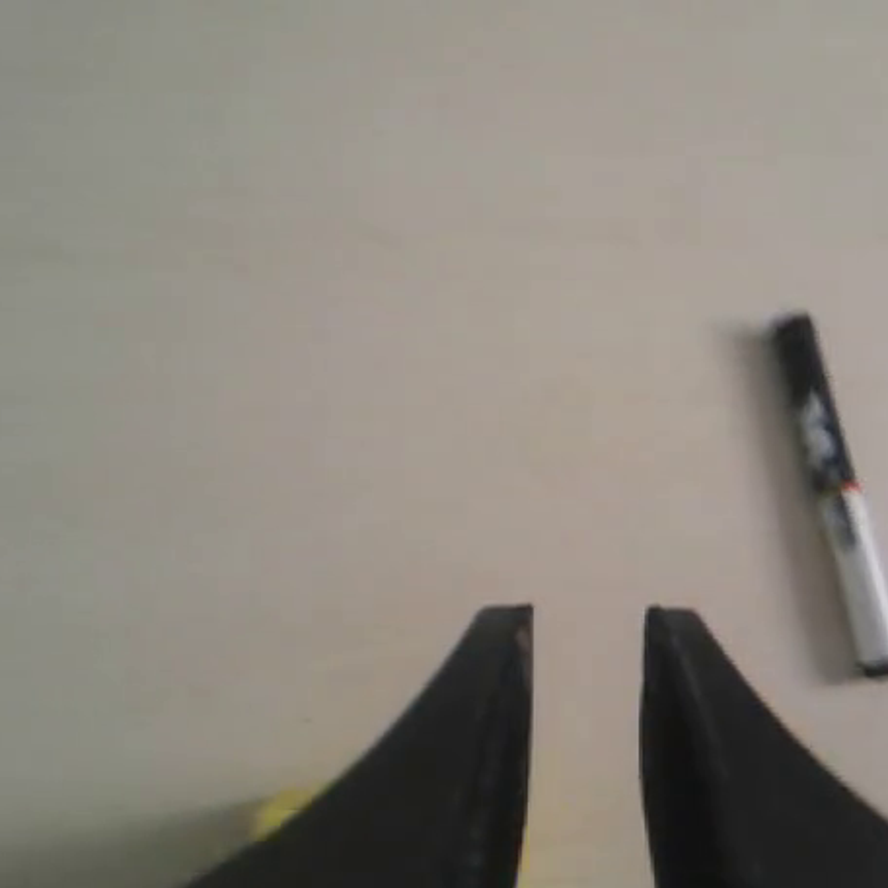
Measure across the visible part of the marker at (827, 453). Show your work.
Actual size ≈ 13.9 cm
Edge pixels: (791, 315), (887, 676)
Apparent size = sqrt((887 - 791)^2 + (676 - 315)^2) = 374 px
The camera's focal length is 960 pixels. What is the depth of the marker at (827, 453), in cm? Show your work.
Depth = focal length * actual size / apparent size = 960 * 13.9 / 374 = 35.7 cm
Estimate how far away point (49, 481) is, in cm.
29.9
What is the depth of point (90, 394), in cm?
31.0
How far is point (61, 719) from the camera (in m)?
0.280
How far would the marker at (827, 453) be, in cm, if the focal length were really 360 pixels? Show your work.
Depth = focal length * actual size / apparent size = 360 * 13.9 / 374 = 13.4 cm
